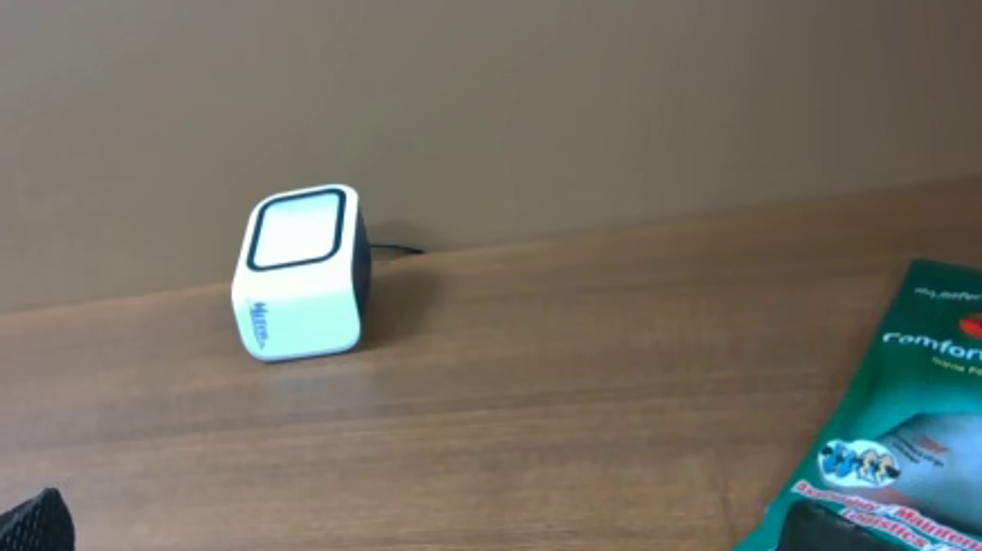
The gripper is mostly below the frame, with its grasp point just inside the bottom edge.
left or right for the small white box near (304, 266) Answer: Left
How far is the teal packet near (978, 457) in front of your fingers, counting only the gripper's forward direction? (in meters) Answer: About 0.168 meters
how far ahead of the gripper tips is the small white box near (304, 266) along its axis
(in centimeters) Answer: About 39.5 centimeters
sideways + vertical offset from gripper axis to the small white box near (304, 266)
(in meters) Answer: 0.087 meters left, 0.141 meters down
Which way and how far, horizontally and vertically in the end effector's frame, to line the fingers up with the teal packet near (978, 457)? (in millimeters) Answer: 227 millimeters right, 123 millimeters down
